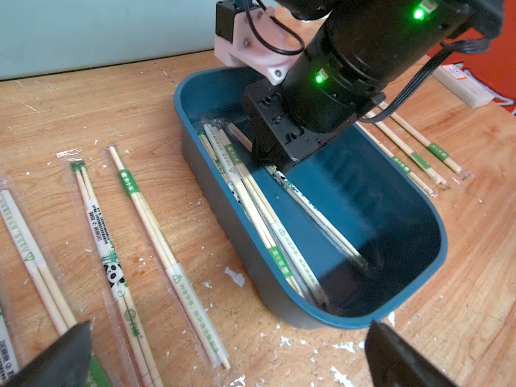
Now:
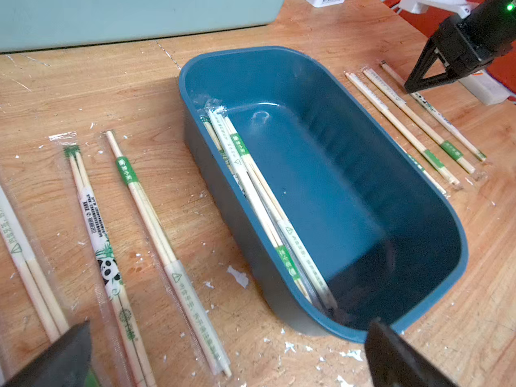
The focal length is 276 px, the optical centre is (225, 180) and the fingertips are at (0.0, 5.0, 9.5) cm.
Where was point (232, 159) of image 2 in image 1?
[226, 168]
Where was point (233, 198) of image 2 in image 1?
[227, 204]
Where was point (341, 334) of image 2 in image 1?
[334, 326]
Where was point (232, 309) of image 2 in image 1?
[230, 307]
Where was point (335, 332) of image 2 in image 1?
[328, 324]
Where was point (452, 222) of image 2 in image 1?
[432, 217]
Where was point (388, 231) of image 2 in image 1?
[377, 230]
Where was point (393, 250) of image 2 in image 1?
[382, 246]
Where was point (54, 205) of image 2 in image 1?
[63, 216]
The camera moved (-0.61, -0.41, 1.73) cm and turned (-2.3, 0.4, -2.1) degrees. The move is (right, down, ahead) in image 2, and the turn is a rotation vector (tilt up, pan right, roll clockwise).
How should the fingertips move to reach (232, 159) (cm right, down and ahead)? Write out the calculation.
In image 1: (226, 168)
Lens distortion: small
Without the rotation = (226, 168) rotated by (2.3, -0.4, 2.1) degrees = (225, 157)
Disparity in x = 225 - 232 = -7 px, too small to triangulate
Estimated depth ~ 26.2 cm
Right of the camera = (x - centre x) * depth / focal length = (232 - 225) * 26.2 / 276 = 0.7 cm
Down from the camera = (y - centre y) * depth / focal length = (159 - 180) * 26.2 / 276 = -2.0 cm
Offset = (right, down, depth) - fingertips = (0.7, -2.0, 26.2) - (0.0, 5.0, 9.5) = (0.7, -7.0, 16.7) cm
Between the fingers? no
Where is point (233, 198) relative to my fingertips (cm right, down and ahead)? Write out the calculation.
In image 1: (227, 204)
Lens distortion: small, but non-square pixels can throw off triangulation
Estimated depth ~ 18.5 cm
Right of the camera = (x - centre x) * depth / focal length = (233 - 225) * 18.5 / 276 = 0.5 cm
Down from the camera = (y - centre y) * depth / focal length = (198 - 180) * 18.5 / 276 = 1.2 cm
Offset = (right, down, depth) - fingertips = (0.5, 1.2, 18.5) - (0.0, 5.0, 9.5) = (0.5, -3.8, 9.0) cm
Between the fingers? no
